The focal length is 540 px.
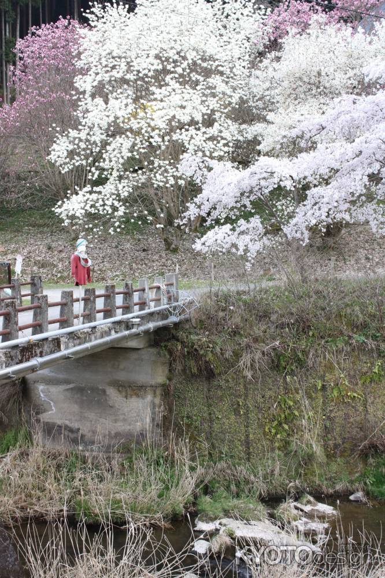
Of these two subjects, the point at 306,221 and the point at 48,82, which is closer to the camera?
the point at 306,221

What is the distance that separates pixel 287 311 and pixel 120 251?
10732 millimetres

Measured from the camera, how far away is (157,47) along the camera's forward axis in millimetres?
18438

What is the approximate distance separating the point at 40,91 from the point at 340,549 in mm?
20212

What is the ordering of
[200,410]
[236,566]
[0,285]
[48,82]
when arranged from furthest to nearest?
[48,82]
[200,410]
[0,285]
[236,566]

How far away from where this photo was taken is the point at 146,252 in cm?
2103

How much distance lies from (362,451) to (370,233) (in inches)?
478

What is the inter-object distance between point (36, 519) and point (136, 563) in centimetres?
242

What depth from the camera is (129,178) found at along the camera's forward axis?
19.1 metres

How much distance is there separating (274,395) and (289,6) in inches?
865

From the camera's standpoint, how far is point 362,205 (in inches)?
595

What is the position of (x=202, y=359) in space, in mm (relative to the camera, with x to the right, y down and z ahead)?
(219, 1520, 11773)

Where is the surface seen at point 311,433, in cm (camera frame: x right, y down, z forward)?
(242, 294, 1106)

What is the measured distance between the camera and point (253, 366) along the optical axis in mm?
11656

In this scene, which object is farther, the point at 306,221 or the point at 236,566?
the point at 306,221

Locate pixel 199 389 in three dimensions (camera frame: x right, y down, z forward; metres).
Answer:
(0.16, 2.19, 11.86)

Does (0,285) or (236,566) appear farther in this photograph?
(0,285)

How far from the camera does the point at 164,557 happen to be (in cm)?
863

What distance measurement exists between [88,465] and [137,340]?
269 centimetres

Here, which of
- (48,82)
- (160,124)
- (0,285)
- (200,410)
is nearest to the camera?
(0,285)

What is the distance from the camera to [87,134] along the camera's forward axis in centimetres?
1944

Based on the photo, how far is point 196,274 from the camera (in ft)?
61.5

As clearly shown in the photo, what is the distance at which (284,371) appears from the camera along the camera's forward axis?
11.7 metres
